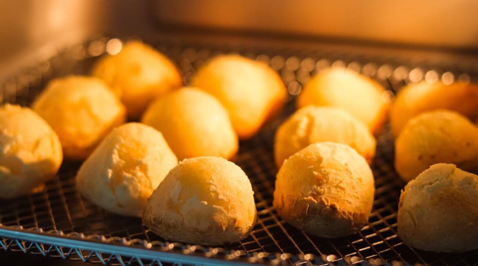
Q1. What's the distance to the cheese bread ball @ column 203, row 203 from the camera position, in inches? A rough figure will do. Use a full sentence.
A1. The camera is separated from the cheese bread ball @ column 203, row 203 by 14 inches.

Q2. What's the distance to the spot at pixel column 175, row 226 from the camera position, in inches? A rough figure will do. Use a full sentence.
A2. The camera is separated from the spot at pixel column 175, row 226 by 14 inches.

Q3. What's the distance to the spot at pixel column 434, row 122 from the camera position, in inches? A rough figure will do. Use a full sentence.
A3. The camera is separated from the spot at pixel column 434, row 122 by 16 inches.

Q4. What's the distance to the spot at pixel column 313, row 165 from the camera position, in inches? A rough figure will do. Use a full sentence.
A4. The camera is separated from the spot at pixel column 313, row 165 by 14 inches.

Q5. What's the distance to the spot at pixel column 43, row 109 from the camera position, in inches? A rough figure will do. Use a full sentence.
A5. The camera is separated from the spot at pixel column 43, row 109 by 17 inches.

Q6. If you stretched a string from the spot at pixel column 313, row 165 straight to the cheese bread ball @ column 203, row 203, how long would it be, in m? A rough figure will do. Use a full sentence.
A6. In the real scene, the spot at pixel column 313, row 165 and the cheese bread ball @ column 203, row 203 are separated by 0.06 metres, point to point.

